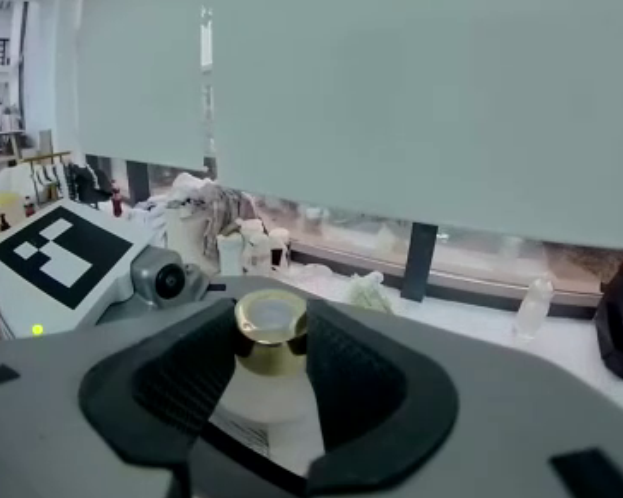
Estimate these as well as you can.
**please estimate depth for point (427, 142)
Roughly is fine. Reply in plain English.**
In camera coordinates, point (427, 142) has a depth of 69 centimetres.

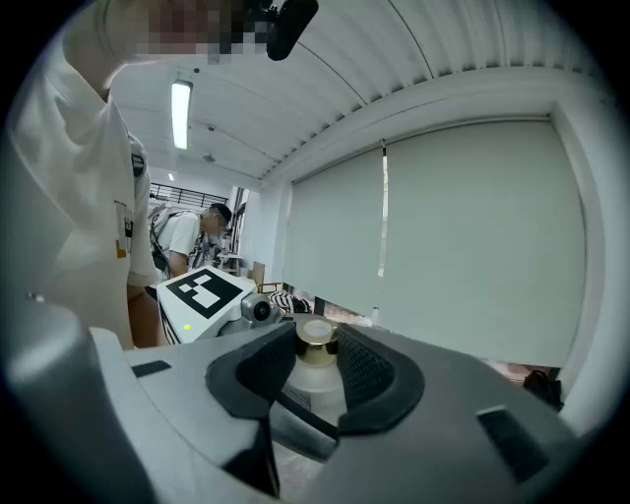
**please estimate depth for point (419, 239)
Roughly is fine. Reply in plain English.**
In camera coordinates, point (419, 239) has a depth of 118 centimetres.

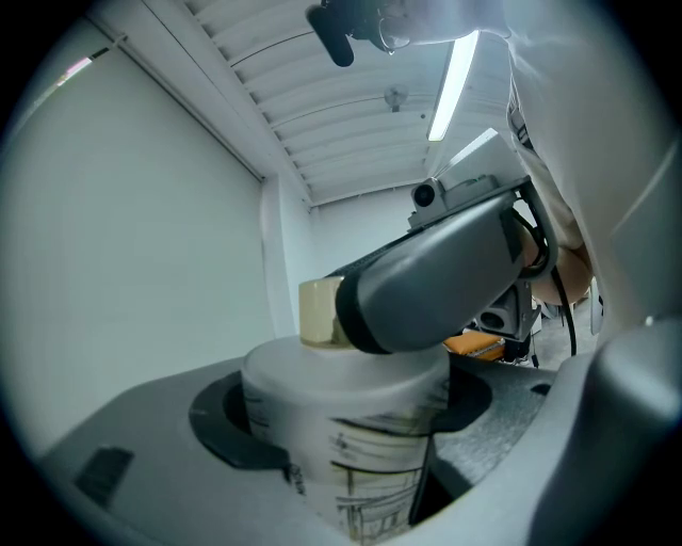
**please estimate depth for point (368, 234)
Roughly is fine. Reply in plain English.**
In camera coordinates, point (368, 234) has a depth of 262 centimetres.

